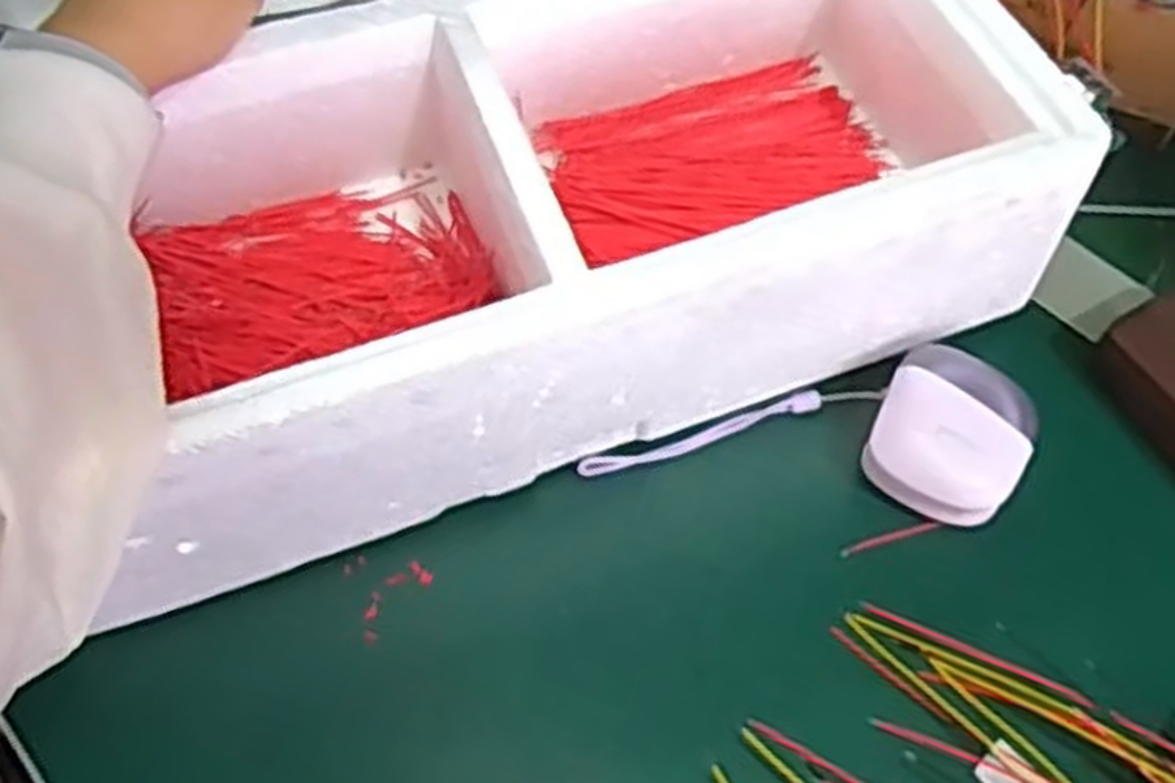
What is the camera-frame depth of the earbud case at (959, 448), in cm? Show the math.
Opposite edges: (989, 364), (914, 514)
Actual size across the line of sight ≈ 6.4 cm
Size in the image = √((989 − 914)² + (514 − 364)²) = 168 px
Focal length ≈ 1170 px
Distance = focal length × actual size / size in the image = 1170 × 6.4 / 168 = 44.6 cm
